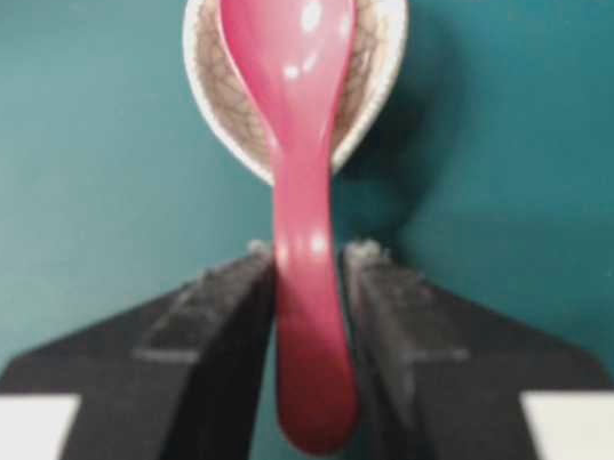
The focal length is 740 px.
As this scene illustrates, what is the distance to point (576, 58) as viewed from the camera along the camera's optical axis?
21.6 centimetres

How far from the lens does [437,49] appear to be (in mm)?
227

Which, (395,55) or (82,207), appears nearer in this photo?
(395,55)

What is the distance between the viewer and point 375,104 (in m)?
0.191

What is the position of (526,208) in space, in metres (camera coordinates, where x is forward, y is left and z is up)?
(0.196, -0.058, 0.006)

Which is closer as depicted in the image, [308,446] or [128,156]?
[308,446]

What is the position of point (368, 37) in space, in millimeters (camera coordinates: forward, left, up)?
(207, -17, 54)

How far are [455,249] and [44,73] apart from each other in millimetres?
153

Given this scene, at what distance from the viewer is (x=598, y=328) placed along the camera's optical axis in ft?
0.583

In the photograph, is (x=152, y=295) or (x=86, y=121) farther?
(x=86, y=121)

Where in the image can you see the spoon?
(298, 164)

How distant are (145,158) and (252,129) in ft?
0.135

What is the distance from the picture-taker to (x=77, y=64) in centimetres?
25.3

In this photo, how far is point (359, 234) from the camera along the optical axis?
0.661ft

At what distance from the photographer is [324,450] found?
150 mm

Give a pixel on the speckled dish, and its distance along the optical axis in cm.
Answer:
(373, 74), 19.9 cm

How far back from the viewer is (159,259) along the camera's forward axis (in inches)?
8.27

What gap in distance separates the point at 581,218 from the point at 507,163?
0.025 metres
